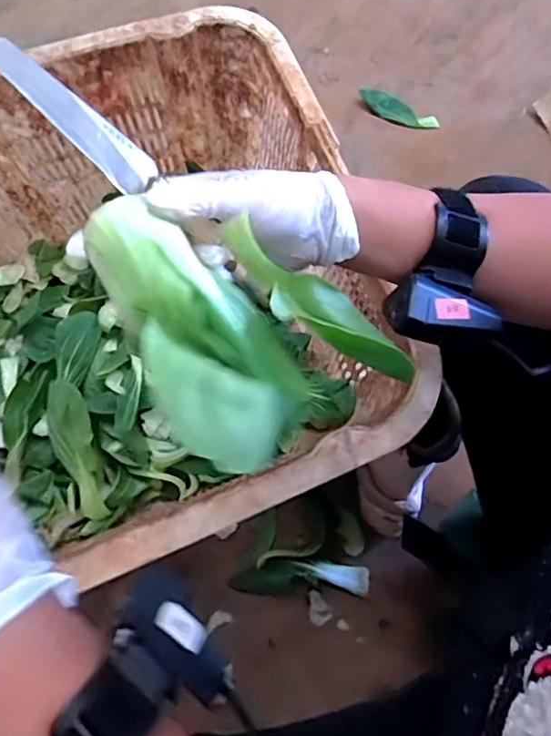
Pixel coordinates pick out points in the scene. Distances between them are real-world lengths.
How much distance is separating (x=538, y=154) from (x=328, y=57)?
41.5 cm

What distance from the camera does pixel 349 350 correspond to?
0.31 m

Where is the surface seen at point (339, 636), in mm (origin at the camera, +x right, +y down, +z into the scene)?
(79, 310, 739)

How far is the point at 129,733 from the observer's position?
28.2cm

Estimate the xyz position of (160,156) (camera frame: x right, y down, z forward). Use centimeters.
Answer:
(-15.3, -28.2, 67.7)

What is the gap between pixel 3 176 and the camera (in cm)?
62.8

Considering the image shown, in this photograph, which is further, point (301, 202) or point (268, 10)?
point (268, 10)

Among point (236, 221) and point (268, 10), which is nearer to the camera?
point (236, 221)

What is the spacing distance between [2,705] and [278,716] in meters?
0.52

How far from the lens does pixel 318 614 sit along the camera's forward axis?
741 millimetres

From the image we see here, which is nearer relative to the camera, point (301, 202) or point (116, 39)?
point (301, 202)

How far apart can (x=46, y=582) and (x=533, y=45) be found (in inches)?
45.73

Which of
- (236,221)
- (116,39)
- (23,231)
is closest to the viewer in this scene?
(236,221)

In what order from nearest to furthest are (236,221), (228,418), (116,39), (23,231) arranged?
(228,418) → (236,221) → (116,39) → (23,231)

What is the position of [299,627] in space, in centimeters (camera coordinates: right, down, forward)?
(3.0, 30.1, 74.2)

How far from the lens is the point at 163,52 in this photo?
513mm

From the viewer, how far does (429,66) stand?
36.01 inches

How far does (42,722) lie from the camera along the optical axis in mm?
267

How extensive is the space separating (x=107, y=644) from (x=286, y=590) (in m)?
0.47

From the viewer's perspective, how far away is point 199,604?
73.4 centimetres

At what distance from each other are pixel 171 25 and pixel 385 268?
0.38m

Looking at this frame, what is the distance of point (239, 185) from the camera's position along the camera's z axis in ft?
0.94

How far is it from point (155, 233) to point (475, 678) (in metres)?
0.35
